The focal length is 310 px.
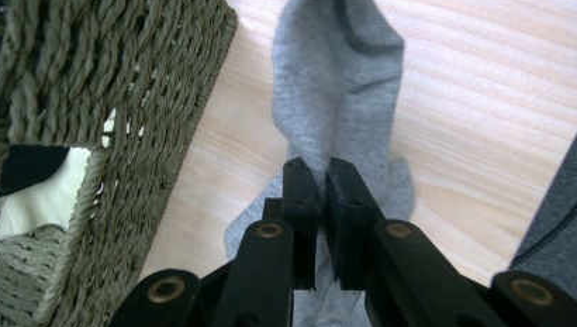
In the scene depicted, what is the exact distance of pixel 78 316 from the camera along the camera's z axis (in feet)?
0.493

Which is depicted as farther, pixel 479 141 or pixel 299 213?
pixel 479 141

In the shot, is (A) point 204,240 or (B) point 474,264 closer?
(B) point 474,264

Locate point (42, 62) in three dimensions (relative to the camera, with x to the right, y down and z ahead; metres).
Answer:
(-0.071, -0.029, 0.088)

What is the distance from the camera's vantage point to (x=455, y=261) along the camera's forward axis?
0.162m

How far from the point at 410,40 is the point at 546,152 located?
0.089m

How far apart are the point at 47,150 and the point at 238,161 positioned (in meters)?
0.109

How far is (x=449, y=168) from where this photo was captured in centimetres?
16.1

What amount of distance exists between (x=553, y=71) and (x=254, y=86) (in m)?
0.155

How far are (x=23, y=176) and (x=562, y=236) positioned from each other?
0.994 meters

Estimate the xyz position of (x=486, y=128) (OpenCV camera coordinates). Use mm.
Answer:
(103, -18, 157)

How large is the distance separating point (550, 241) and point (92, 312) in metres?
0.941

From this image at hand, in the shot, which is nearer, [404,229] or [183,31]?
[404,229]

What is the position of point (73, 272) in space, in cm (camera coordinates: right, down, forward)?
(-9.5, 4.8, 13.4)

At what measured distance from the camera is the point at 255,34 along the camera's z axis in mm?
179

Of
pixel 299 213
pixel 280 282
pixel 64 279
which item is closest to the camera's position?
pixel 280 282

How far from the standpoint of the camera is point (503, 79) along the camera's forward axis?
0.155 metres

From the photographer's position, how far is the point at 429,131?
0.534 ft

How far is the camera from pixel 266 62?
17.9 centimetres

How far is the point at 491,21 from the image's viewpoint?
15.5 cm

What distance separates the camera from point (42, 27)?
84mm

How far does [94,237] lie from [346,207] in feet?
0.399

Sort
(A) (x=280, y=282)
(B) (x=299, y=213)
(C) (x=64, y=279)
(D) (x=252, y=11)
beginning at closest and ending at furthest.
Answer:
(A) (x=280, y=282), (B) (x=299, y=213), (C) (x=64, y=279), (D) (x=252, y=11)
